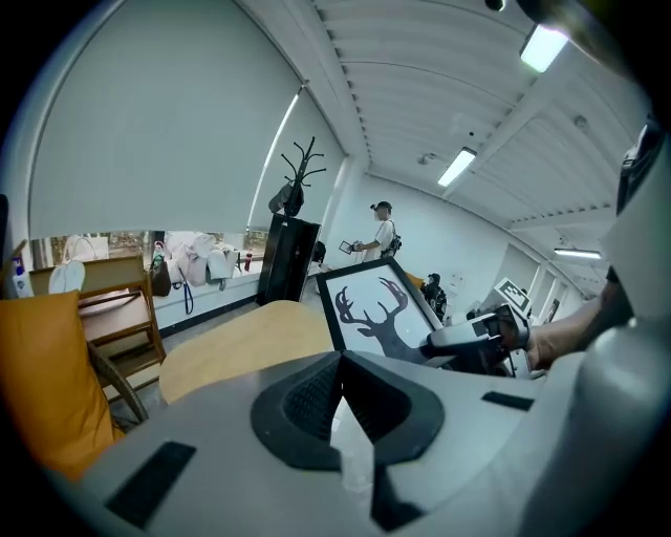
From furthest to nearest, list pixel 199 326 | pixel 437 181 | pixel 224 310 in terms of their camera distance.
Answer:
pixel 437 181
pixel 224 310
pixel 199 326

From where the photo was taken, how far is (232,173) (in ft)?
3.52

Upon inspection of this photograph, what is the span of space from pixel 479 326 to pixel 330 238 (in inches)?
125.96

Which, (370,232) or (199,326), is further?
(370,232)

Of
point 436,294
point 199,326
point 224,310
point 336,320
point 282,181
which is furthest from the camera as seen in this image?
point 436,294

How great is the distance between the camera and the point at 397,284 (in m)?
0.24

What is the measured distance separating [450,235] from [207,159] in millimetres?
4411

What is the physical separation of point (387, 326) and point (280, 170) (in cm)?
195.5

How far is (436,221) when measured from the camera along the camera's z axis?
3.36 m

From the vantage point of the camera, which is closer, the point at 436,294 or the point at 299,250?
the point at 299,250

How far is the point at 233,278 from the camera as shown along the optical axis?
130.6cm

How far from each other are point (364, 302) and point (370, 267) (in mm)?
69

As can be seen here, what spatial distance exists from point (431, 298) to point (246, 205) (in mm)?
2850

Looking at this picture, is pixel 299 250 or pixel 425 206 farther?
pixel 425 206

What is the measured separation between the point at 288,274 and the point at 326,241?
1688 mm

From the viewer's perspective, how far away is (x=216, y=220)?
3.709 ft

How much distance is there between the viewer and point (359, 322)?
0.20 meters

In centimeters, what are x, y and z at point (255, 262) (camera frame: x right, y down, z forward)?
(-101.0, -9.5, 178.0)

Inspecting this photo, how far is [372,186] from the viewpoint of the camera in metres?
3.66

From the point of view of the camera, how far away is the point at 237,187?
118.4 cm

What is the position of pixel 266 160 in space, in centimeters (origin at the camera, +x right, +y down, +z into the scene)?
(-72.9, -111.1, 133.2)

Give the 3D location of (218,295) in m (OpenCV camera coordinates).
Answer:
(-1.060, 0.217, 1.191)

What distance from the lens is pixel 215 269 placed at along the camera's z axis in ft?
3.45
